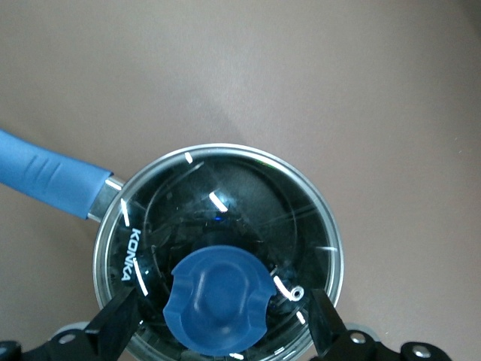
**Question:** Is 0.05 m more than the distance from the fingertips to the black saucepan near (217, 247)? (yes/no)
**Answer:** Yes

